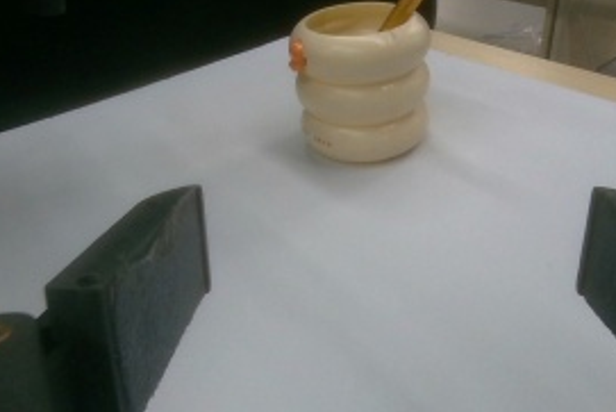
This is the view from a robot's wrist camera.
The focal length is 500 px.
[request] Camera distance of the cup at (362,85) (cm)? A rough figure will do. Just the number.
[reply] 34
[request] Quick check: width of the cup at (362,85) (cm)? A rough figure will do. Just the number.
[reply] 10
